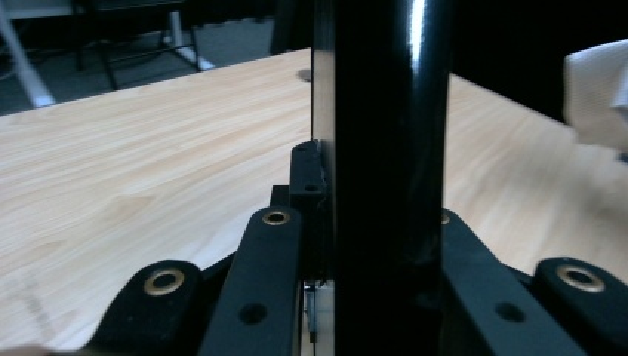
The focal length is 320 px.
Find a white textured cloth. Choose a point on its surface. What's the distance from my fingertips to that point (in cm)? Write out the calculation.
Where the fingertips would meet: at (328, 164), depth ~ 10.8 cm
White textured cloth: at (596, 66), depth ~ 25.8 cm
Ahead = object depth - fingertip depth = 25.8 - 10.8 = 15.0 cm
Right of the fingertips ~ 22.3 cm
Down from the fingertips ~ -8.6 cm
Straight-line distance = sqrt(ahead**2 + right**2 + down**2) = sqrt(15.0**2 + 22.3**2 + (-8.6)**2) = 28.2 cm
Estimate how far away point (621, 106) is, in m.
0.250
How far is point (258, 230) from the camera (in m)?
0.075
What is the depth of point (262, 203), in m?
0.282
